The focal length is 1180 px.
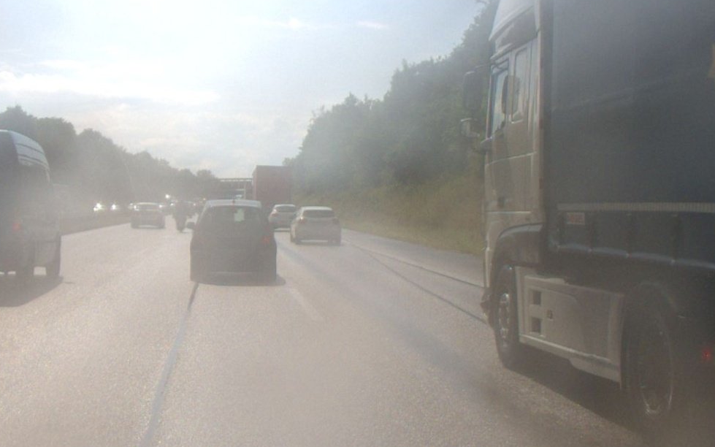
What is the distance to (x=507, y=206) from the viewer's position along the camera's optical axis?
39.2ft

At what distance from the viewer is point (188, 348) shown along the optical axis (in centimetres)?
1227

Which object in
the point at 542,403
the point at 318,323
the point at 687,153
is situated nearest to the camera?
the point at 687,153

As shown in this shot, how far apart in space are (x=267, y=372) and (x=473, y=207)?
1885 inches

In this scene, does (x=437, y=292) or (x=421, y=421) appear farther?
(x=437, y=292)

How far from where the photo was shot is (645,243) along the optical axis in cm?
790

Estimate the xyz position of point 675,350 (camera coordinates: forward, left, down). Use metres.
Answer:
(7.62, -1.98, 0.75)

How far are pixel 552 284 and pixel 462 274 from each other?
15.8 m

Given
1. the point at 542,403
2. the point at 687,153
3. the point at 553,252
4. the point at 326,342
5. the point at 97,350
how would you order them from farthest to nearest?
the point at 326,342 > the point at 97,350 > the point at 553,252 > the point at 542,403 > the point at 687,153

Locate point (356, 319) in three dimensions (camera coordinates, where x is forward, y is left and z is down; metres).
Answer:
(15.56, 0.03, 1.20)

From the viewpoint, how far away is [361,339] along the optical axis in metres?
13.4

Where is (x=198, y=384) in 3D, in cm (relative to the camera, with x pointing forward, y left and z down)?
(987, 134, 129)

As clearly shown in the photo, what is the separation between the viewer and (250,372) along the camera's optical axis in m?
10.5

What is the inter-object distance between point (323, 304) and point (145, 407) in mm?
9480

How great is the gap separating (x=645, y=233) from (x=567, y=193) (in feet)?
7.18

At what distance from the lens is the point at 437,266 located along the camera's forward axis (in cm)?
2899

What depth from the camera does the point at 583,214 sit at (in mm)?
9214

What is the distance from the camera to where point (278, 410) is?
8.61 meters

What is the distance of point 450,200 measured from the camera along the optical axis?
65094 millimetres

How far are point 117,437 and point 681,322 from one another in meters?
3.64

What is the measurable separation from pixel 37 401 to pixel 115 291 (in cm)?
1086

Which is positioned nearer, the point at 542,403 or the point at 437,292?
the point at 542,403
